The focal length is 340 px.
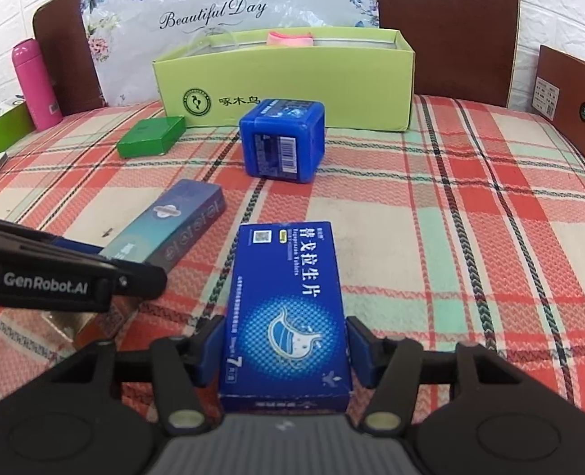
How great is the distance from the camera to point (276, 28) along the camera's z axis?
1.313 ft

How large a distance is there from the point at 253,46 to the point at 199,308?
39.6cm

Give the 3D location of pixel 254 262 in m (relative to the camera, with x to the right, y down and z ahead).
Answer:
(-0.018, 0.012, 0.159)

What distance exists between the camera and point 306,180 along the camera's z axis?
0.261 m

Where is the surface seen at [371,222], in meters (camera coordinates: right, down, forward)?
(0.054, -0.011, 0.227)

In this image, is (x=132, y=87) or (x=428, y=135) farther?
(x=132, y=87)

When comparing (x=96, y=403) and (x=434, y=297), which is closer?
(x=96, y=403)

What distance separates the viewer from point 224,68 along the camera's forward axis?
30.7 cm

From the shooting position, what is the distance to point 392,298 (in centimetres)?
17.7

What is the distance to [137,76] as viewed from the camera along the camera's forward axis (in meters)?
0.479

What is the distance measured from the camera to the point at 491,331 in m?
0.153

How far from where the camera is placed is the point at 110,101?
51.6 centimetres

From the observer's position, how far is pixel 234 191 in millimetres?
261

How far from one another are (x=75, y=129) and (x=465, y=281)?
1.814 feet

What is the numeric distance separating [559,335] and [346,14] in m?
0.435

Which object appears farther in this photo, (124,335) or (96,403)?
(124,335)

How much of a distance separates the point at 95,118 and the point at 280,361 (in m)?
0.530
